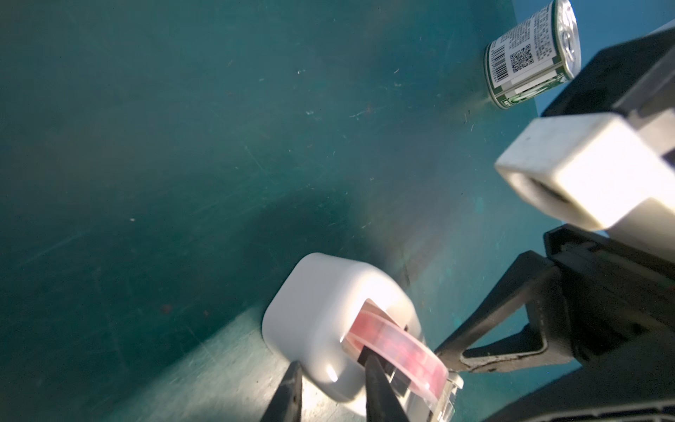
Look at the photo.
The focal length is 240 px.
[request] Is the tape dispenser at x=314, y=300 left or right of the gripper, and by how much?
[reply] Left 0.009 meters
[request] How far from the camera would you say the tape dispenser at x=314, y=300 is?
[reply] 0.103 meters
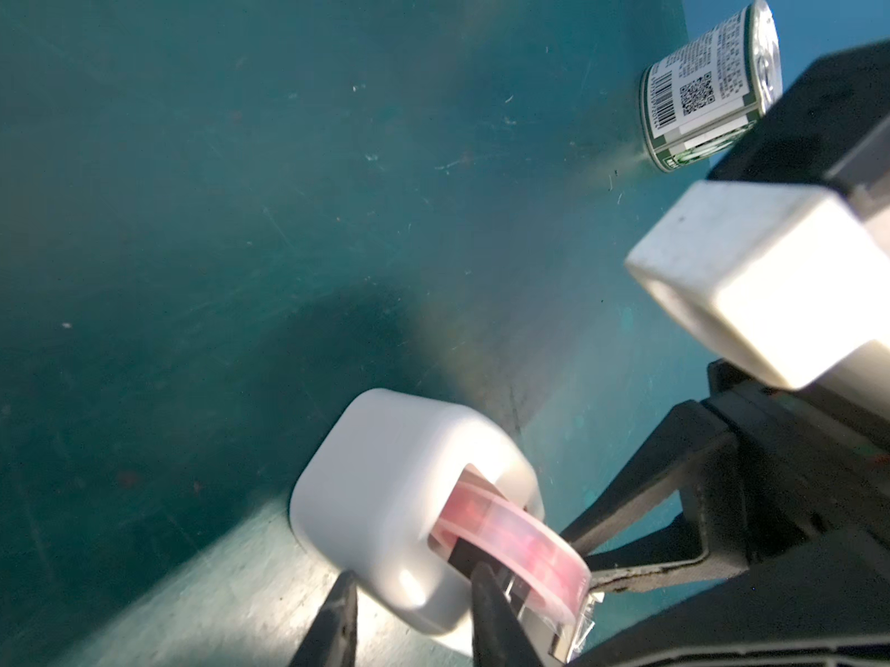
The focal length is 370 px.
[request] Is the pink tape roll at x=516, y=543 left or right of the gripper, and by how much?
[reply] Right 0.025 meters
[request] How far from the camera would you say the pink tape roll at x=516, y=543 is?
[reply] 0.096 meters
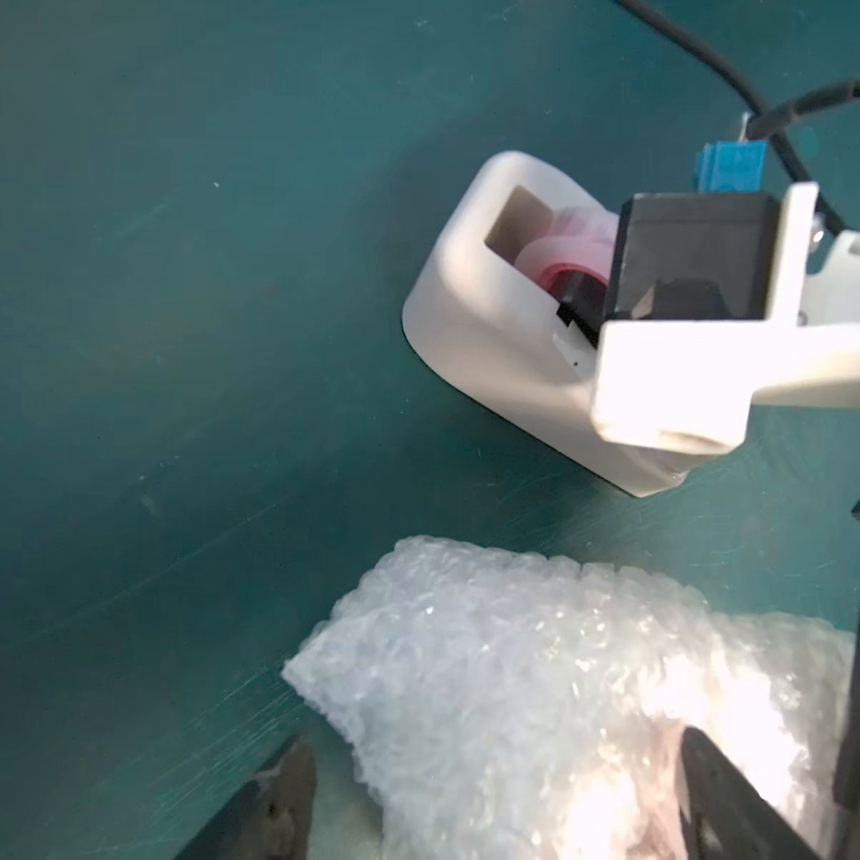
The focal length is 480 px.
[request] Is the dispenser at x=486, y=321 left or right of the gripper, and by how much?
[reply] Left 0.004 meters
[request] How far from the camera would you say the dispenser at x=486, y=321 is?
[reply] 0.137 meters
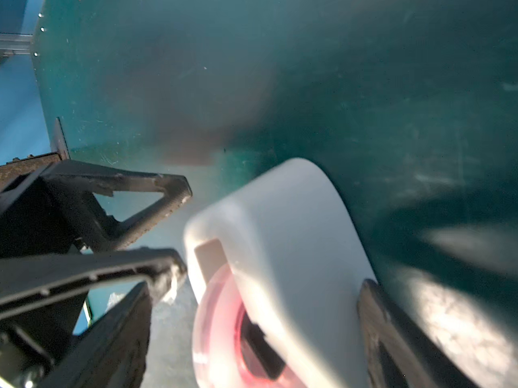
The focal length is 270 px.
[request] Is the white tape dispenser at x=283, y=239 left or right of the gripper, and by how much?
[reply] Right 0.012 meters
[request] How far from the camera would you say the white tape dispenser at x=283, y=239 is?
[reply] 0.091 meters
